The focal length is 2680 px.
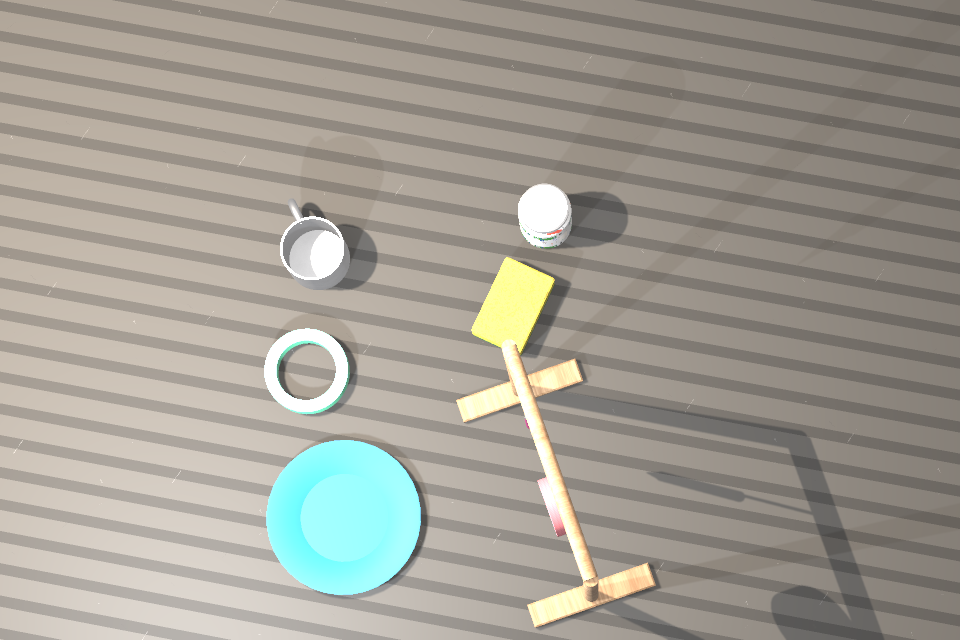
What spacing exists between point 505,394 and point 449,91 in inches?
15.85

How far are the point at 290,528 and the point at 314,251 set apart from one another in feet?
1.169

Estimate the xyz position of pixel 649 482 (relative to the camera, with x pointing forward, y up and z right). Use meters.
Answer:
(3.372, -0.205, 0.214)

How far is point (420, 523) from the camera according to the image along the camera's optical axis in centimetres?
336.2

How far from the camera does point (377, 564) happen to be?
336.1 centimetres

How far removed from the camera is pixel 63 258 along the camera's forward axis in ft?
11.309

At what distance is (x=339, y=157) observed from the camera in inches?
135.85

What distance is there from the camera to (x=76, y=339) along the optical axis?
3.431m

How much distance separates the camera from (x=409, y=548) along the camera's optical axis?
11.019 feet

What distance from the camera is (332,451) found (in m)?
3.382

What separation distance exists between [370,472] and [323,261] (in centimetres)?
27.9

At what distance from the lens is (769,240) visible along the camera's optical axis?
11.190ft

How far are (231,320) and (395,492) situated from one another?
30.7cm

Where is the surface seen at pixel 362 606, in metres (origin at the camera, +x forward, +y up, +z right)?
(3.365, -0.360, -0.148)
